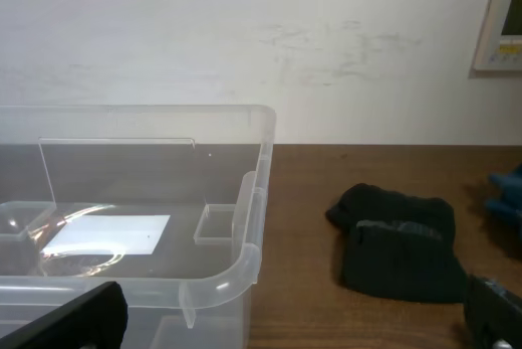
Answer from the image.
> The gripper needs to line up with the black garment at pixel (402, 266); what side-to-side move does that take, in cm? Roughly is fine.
Close to 11cm to the right.
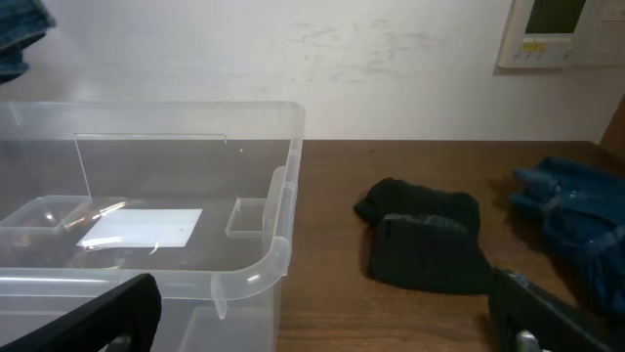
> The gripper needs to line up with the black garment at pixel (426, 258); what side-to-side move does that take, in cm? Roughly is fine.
Close to 11cm to the right.
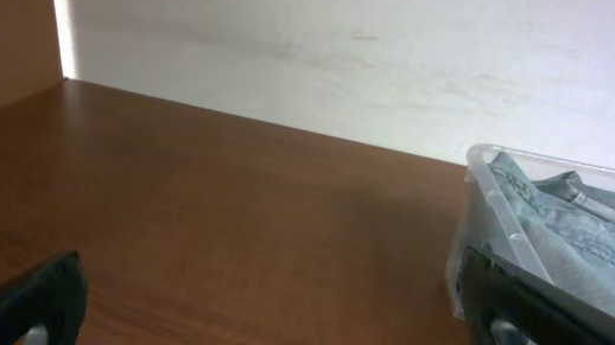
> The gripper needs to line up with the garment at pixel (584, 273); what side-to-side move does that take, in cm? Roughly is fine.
Close to 19cm to the right.
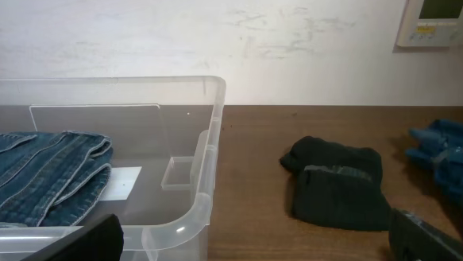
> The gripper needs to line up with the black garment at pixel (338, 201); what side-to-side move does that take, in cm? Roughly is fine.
Close to 11cm to the right.
